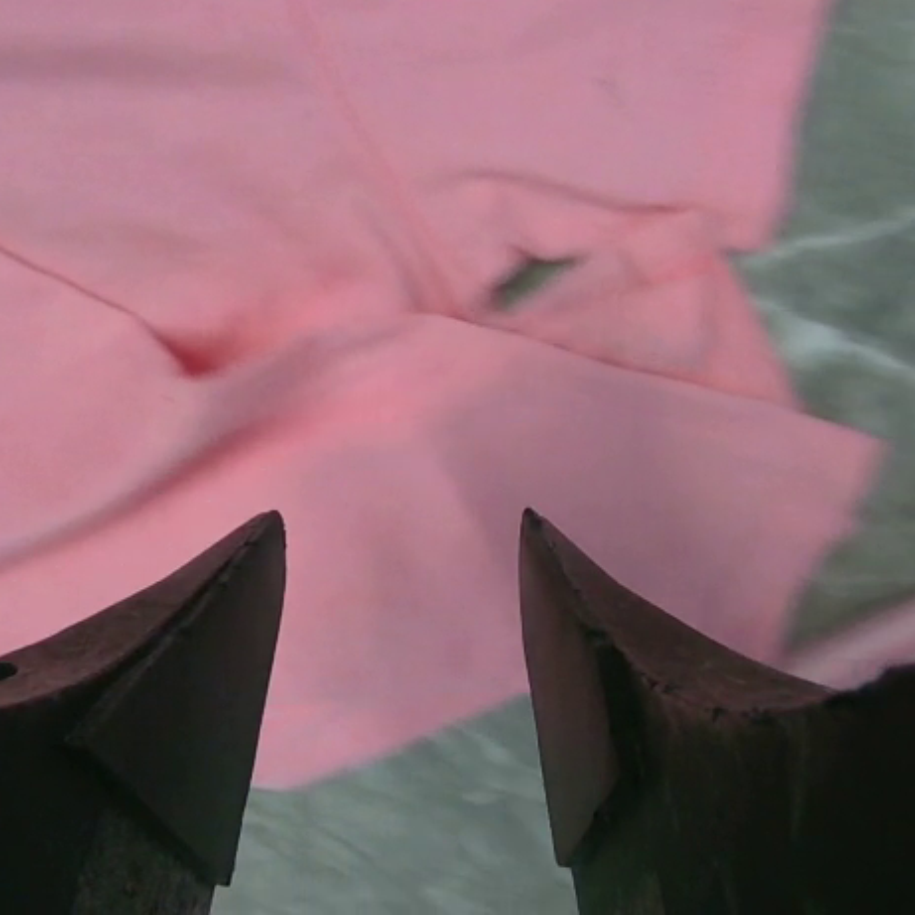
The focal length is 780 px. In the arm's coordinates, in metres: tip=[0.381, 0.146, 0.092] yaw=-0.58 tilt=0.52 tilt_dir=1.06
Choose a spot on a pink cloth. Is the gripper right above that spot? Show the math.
Pink cloth: at (143, 241)
Spot straight below the gripper: (421, 403)
Gap right in the picture ≈ -0.075 m
Gap up in the picture ≈ 0.045 m
Picture right, in the arm's axes = (cos(yaw), sin(yaw)) = (cos(-0.58), sin(-0.58)) = (0.836, -0.548)
Picture up, in the arm's axes = (-sin(yaw), cos(yaw)) = (0.548, 0.836)
Move = gap right × picture right + gap up × picture up = -0.075 × (0.836, -0.548) + 0.045 × (0.548, 0.836) = (-0.038, 0.079) m
Goal = tip + move = (0.381, 0.146) + (-0.038, 0.079) = (0.343, 0.225) m
Distance to move = √((-0.038)² + 0.079²) = 0.088 m
Lined up (within 0.02 m)? 0.088 ≥ 0.02, so no
